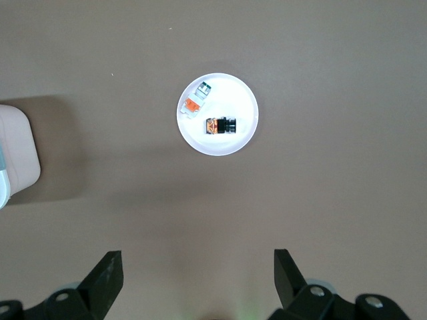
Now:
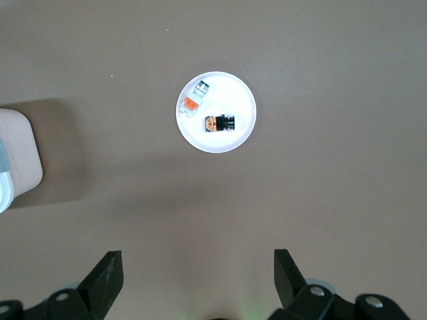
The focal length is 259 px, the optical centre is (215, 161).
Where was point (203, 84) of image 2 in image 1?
[205, 85]
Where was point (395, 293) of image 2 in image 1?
hidden
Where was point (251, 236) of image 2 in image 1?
[249, 240]
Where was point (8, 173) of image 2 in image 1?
[5, 171]
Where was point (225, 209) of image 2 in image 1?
[223, 212]
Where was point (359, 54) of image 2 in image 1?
[365, 59]
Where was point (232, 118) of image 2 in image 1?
[234, 121]
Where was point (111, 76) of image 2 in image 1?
[112, 74]
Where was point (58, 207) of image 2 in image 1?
[55, 205]
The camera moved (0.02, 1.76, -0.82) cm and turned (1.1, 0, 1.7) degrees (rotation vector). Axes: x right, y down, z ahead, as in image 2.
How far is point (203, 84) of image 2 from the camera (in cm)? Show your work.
In image 1: (205, 85)
Lens distortion: small
Corrected for the turn = (205, 85) rotated by (-1.1, 0, -1.7) degrees = (203, 91)
Shift in y = 91 − 84 = 7 px, too small to triangulate
Depth ≈ 57.1 cm
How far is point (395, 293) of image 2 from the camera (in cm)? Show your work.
In image 1: hidden, so can't triangulate
Depth ≈ 67.9 cm
